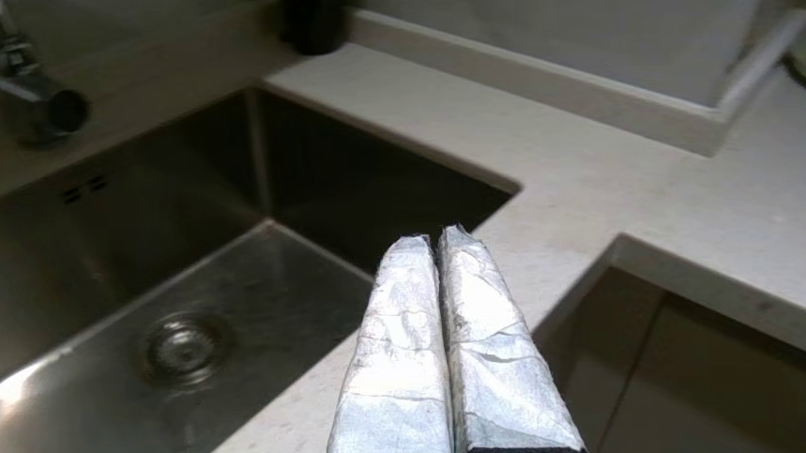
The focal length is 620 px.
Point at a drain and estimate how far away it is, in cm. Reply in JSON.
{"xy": [188, 336], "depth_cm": 75.0}
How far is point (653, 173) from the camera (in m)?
0.61
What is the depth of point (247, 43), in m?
0.83
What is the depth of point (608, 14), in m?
0.63
